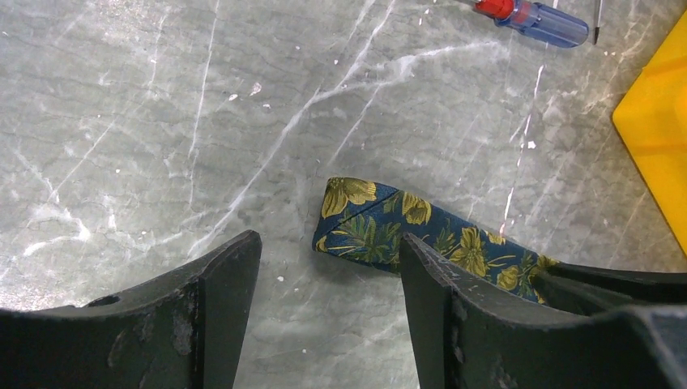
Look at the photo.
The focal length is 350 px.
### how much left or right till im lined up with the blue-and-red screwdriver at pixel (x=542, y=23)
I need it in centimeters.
14.5 centimetres to the right

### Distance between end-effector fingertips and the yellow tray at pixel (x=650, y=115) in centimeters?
approximately 28.7 centimetres

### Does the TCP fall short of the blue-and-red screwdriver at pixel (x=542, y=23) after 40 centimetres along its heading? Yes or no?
no

